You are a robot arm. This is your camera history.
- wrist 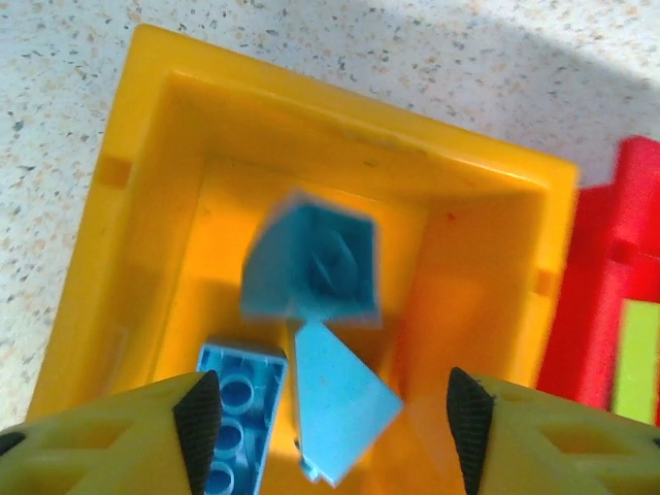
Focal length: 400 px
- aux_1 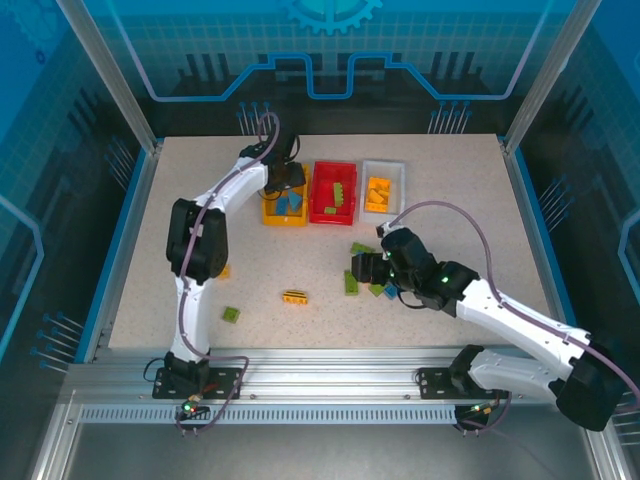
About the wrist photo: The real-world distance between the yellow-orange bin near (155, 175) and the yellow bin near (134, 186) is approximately 0.4 inches.
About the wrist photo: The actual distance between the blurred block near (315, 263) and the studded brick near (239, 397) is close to 2.3 inches.
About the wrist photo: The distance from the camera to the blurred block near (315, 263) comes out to 5.1 inches.
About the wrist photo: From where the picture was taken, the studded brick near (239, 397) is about 5.7 inches away.
